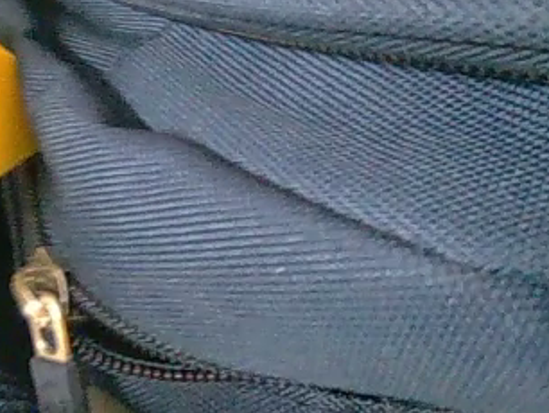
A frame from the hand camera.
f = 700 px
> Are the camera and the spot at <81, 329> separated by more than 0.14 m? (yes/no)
no
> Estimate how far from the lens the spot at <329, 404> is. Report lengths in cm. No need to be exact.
10 cm
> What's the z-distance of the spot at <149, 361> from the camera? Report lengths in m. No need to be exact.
0.10 m
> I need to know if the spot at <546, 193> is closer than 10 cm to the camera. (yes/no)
yes
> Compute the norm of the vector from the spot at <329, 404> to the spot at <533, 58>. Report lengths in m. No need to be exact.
0.05 m
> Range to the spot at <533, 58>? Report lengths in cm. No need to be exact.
8 cm
